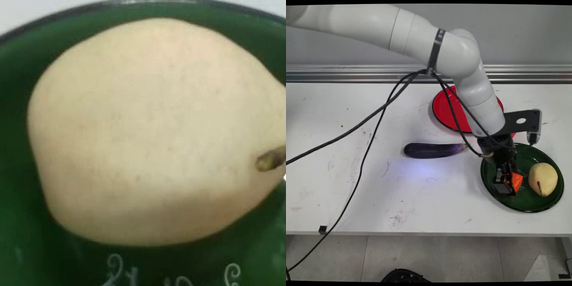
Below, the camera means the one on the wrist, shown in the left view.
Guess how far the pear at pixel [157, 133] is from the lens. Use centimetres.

20.0

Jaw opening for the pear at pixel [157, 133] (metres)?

0.083

